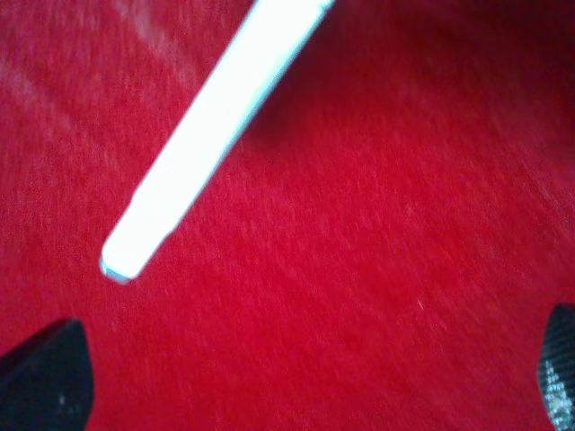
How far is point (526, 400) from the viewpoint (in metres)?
0.252

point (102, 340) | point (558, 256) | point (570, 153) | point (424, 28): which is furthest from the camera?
point (102, 340)

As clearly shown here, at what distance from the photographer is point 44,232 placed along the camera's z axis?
206 mm

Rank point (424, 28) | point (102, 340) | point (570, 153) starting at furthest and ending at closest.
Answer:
point (102, 340)
point (570, 153)
point (424, 28)

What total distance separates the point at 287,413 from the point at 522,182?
14.9cm

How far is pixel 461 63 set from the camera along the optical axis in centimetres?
17.1

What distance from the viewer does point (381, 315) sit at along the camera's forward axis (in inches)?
8.91

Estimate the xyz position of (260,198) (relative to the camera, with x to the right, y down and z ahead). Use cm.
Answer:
(-0.9, -0.5, 19.7)

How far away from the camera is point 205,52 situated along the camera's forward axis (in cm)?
17.0

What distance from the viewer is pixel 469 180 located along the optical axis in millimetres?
193

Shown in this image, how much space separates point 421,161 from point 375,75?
0.035m

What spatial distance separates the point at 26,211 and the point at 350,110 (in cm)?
12.2

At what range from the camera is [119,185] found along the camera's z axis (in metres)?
0.195

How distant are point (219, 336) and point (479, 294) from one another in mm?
108

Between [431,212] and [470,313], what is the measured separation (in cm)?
5.3

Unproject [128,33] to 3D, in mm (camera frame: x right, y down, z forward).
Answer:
(-48, -54, 168)

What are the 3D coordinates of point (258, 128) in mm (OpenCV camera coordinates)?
(-9, -28, 183)

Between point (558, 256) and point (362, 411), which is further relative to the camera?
point (362, 411)

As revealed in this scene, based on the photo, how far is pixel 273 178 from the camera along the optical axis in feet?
0.633

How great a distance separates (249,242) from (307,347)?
2.35 inches

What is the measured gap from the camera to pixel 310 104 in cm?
17.9

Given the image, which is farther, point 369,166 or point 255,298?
point 255,298

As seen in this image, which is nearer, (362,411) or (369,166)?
(369,166)
